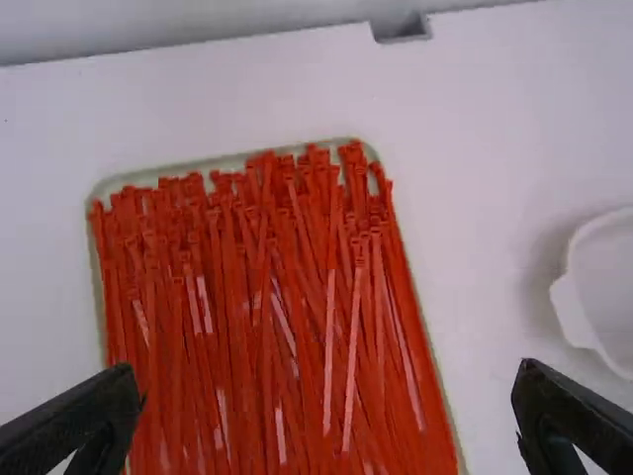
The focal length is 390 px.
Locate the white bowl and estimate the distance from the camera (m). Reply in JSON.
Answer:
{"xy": [593, 267], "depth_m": 0.370}

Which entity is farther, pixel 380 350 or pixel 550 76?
pixel 550 76

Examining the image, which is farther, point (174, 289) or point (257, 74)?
point (257, 74)

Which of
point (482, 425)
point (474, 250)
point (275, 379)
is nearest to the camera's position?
point (275, 379)

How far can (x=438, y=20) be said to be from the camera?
1.395ft

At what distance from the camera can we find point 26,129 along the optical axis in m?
0.341

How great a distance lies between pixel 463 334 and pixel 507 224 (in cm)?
11.8

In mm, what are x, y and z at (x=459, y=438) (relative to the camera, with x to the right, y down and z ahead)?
(111, 164, 317)

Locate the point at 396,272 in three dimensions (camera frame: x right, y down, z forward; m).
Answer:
(0.061, 0.027, 0.334)

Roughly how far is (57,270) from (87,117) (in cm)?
14.2

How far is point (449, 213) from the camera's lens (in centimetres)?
37.0

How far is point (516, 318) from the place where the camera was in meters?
0.353

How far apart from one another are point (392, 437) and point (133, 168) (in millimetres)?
316

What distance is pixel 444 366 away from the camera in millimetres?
335

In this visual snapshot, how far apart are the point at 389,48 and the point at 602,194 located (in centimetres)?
26.9

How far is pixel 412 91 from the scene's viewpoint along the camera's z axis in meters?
0.399

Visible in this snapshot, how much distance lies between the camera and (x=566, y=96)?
0.419 metres

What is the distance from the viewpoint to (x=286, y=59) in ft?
1.281
